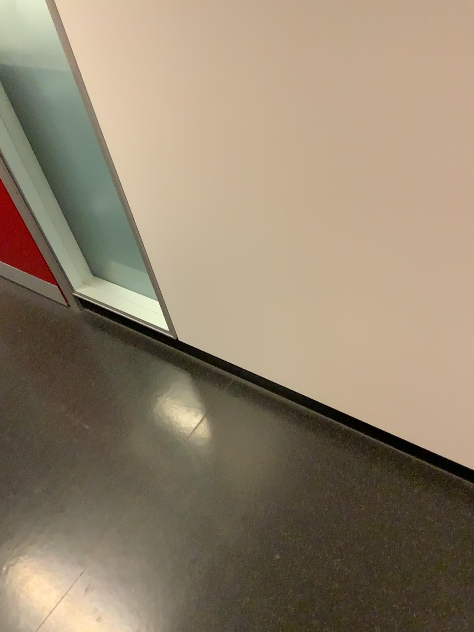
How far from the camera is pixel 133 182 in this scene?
3.76ft

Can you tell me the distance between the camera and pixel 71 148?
1.39 metres

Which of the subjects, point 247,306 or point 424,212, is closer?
point 424,212

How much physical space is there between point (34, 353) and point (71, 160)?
2.22ft

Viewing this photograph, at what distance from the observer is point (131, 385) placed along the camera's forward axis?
1573 millimetres

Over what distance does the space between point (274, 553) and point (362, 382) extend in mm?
426

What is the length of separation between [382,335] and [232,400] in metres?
0.58

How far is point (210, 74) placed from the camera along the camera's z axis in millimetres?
828

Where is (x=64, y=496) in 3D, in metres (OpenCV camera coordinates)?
(-0.44, 0.48, 1.34)

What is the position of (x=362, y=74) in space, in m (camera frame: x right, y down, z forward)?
(0.17, -0.31, 0.69)

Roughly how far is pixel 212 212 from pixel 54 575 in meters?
0.90

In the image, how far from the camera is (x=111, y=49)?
3.02 ft

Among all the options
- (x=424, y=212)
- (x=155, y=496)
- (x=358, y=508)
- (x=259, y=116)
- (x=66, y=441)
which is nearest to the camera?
(x=424, y=212)

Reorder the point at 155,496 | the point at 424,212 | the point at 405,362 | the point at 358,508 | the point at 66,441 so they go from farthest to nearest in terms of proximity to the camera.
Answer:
the point at 66,441 > the point at 155,496 > the point at 358,508 > the point at 405,362 > the point at 424,212

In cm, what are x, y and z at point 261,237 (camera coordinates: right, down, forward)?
(5, -14, 103)

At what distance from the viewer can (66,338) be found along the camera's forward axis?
1.77m

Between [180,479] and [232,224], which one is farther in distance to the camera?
[180,479]

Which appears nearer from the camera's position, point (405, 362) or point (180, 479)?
point (405, 362)

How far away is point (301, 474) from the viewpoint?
4.21ft

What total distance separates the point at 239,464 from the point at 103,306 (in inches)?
29.6

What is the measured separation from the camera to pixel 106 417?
4.93ft

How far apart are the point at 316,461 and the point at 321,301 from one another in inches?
18.4

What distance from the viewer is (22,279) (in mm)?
1987
